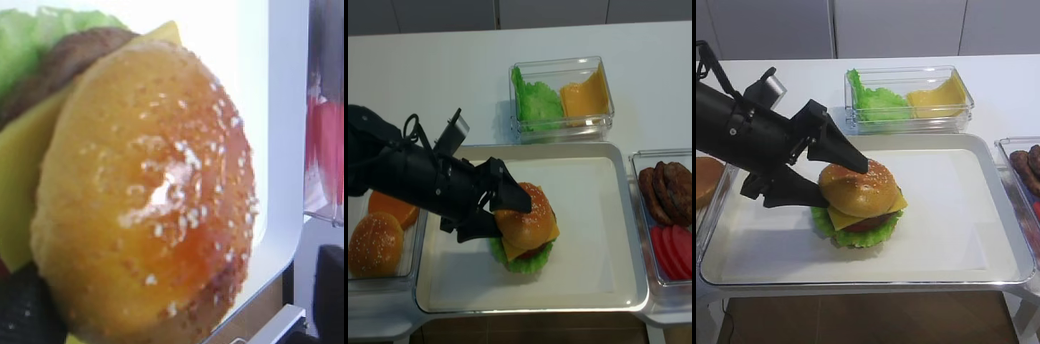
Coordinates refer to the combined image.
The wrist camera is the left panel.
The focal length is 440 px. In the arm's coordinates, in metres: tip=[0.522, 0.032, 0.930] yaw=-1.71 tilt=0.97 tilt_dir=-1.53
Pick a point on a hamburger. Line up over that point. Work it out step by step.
Hamburger: at (144, 197)
Where the gripper would land: (192, 295)
Offset right in the picture: about -0.023 m
Offset up in the picture: about 0.032 m
Picture right, in the arm's axes = (cos(yaw), sin(yaw)) = (cos(-1.71), sin(-1.71)) = (-0.139, -0.990)
Picture up, in the arm's axes = (-sin(yaw), cos(yaw)) = (0.990, -0.139)
Move = offset right * picture right + offset up * picture up = -0.023 * (-0.139, -0.990) + 0.032 * (0.990, -0.139) = (0.035, 0.018) m
Goal = tip + move = (0.522, 0.032) + (0.035, 0.018) = (0.557, 0.050) m
Distance to move = sqrt(0.035^2 + 0.018^2) = 0.039 m
Lined up before the move (within 0.02 m)? 0.039 >= 0.02, so no
